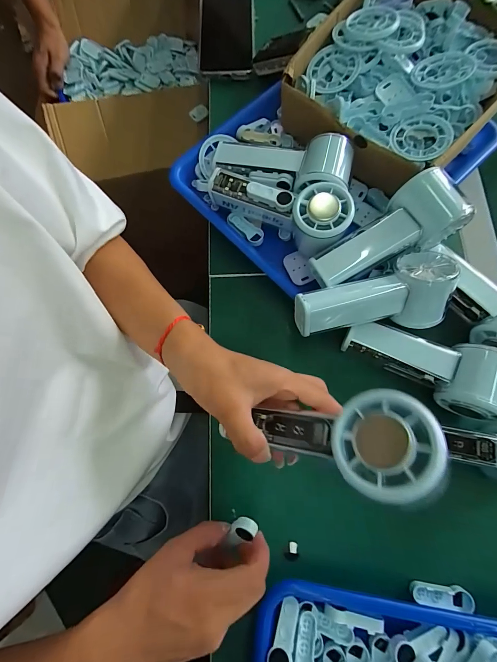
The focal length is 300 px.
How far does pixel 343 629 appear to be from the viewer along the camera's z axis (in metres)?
0.259

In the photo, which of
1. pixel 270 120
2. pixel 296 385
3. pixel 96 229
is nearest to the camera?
pixel 296 385

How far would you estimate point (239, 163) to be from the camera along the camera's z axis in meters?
0.343

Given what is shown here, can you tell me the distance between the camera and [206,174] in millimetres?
375

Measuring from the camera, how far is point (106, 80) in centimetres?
64.5

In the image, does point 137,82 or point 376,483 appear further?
point 137,82

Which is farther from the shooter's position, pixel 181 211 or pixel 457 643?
pixel 181 211

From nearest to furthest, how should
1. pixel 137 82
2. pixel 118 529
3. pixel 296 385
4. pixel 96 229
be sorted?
pixel 296 385
pixel 96 229
pixel 118 529
pixel 137 82

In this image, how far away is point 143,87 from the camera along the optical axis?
643 millimetres

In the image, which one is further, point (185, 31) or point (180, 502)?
point (185, 31)

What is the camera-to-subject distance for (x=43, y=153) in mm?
226

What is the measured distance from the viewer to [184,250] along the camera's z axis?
0.729 m

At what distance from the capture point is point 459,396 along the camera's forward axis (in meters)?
0.267

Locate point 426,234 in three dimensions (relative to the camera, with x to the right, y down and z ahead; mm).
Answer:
(167, -90, 285)

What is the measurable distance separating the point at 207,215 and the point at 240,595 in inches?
13.71

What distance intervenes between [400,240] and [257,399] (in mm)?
205

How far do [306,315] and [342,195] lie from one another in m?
0.123

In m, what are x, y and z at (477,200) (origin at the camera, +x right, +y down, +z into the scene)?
(0.289, -0.166, 0.384)

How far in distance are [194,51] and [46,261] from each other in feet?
2.453

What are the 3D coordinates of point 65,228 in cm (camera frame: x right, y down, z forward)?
(-14.5, -8.1, 24.1)

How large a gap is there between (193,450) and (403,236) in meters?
0.332

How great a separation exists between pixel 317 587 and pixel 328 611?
24 millimetres

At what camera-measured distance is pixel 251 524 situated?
25.6cm
